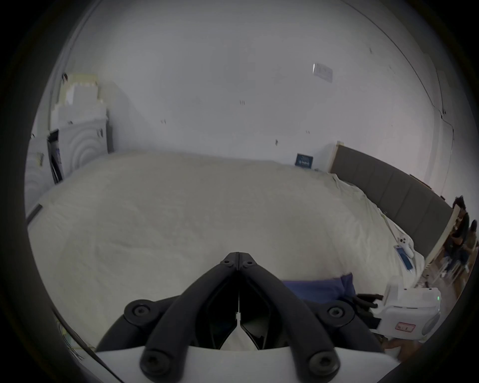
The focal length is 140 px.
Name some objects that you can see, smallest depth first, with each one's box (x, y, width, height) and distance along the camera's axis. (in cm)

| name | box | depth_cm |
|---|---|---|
| blue folded cloth | [283, 273, 73, 30] | 20.3 |
| dark blue box | [295, 153, 18, 16] | 123.0 |

